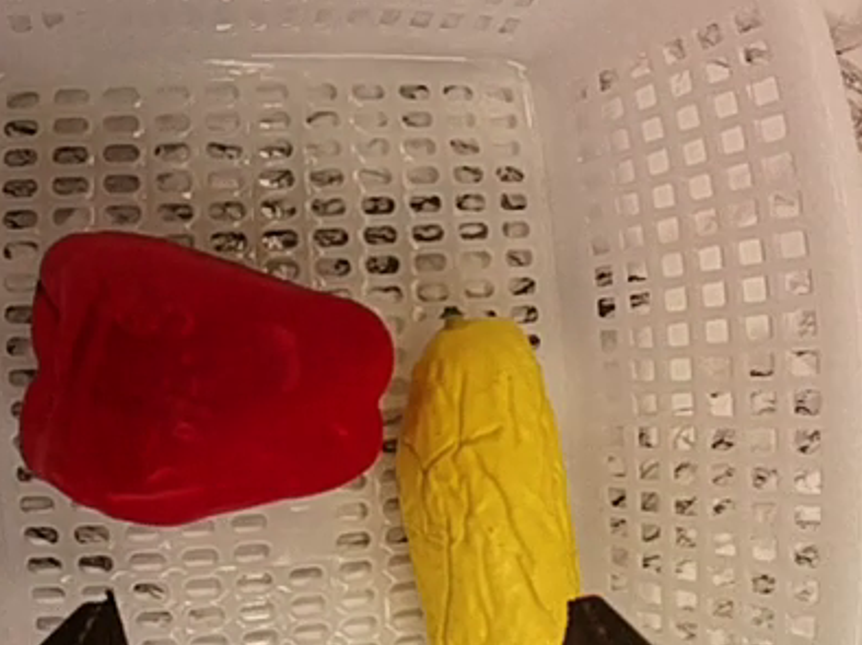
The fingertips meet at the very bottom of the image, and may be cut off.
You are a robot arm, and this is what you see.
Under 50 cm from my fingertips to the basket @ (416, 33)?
yes

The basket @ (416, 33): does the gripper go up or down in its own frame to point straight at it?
up

